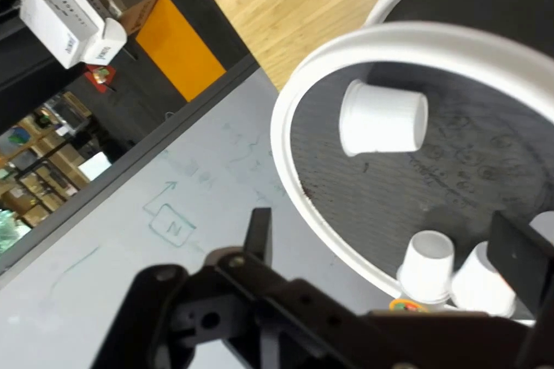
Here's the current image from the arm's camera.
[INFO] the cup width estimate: 4 cm
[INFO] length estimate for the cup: 7 cm
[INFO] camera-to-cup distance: 33 cm
